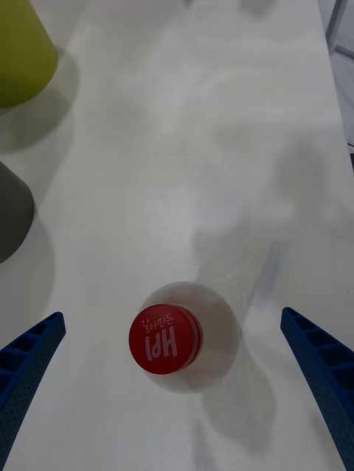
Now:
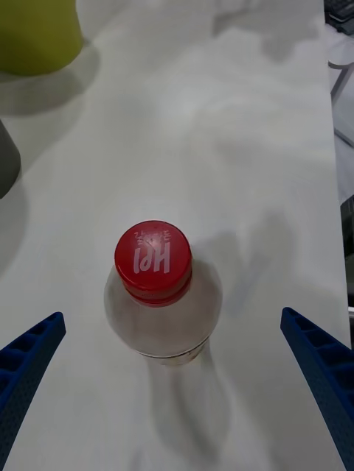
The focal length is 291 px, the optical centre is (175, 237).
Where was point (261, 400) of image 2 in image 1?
[301, 382]
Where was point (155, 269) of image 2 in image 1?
[165, 354]
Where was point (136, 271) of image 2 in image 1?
[150, 359]
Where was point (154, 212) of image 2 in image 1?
[166, 220]
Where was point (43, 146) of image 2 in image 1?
[49, 176]
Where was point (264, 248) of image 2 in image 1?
[280, 234]
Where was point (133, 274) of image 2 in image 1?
[148, 361]
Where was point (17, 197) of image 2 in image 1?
[38, 233]
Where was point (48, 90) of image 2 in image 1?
[37, 116]
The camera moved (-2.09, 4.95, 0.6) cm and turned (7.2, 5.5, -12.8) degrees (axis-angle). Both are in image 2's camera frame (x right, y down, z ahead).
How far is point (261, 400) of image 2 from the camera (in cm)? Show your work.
In image 1: (301, 382)
Lens distortion: small
With the camera's turn undone = (301, 382) rotated by (-7.2, -5.5, 12.8) degrees = (237, 448)
Disparity in y = 448 − 400 = 48 px
Pixels from centre = 448 − 237 = 211 px
Depth = (focal length × move down − pixels from centre × move ahead) ÷ disparity = (291 × 4.95 − 211 × 0.6) ÷ 48 = (1440.45 − 126.6) ÷ 48 = 1313.85 ÷ 48 = 27.4 cm
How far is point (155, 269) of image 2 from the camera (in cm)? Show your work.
In image 1: (165, 354)
Lens distortion: small
With the camera's turn undone = (165, 354) rotated by (-7.2, -5.5, 12.8) degrees = (104, 392)
Disparity in y = 392 − 269 = 123 px
Pixels from centre = 392 − 237 = 155 px
Depth = (focal length × move down − pixels from centre × move ahead) ÷ disparity = (291 × 4.95 − 155 × 0.6) ÷ 123 = (1440.45 − 93) ÷ 123 = 1347.45 ÷ 123 = 11.0 cm
